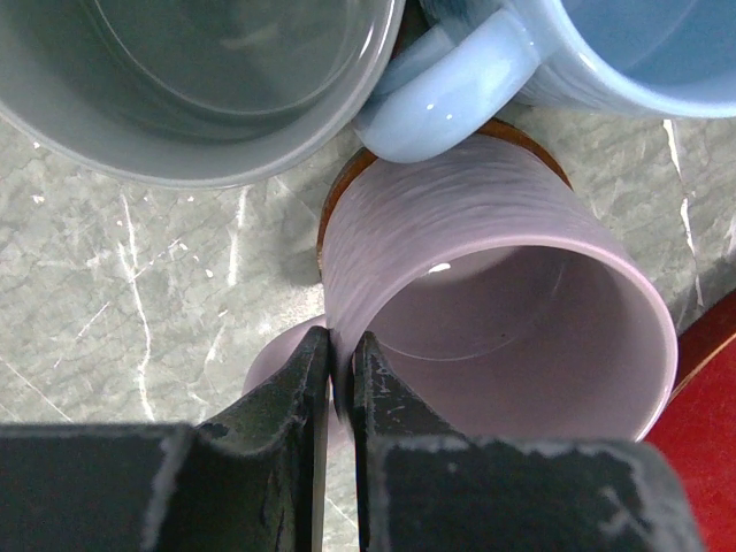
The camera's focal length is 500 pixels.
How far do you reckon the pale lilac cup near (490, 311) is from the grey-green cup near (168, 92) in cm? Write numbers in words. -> Fifteen centimetres
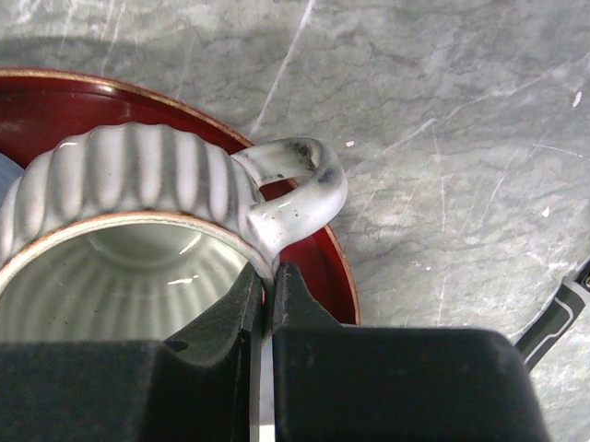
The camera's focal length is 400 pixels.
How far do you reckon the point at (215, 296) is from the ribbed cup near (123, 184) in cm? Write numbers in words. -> Seven centimetres
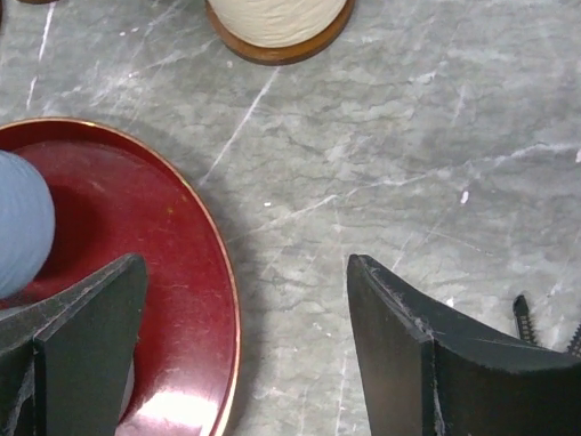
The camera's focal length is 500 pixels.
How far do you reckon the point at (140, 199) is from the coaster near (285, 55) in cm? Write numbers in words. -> Fifteen centimetres
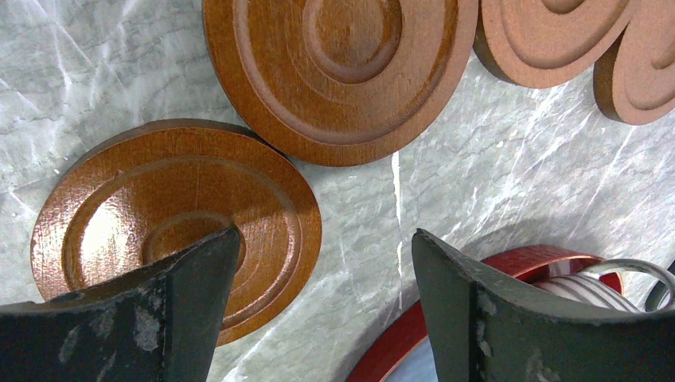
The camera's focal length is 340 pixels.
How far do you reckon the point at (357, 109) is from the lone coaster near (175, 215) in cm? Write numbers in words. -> Eight centimetres
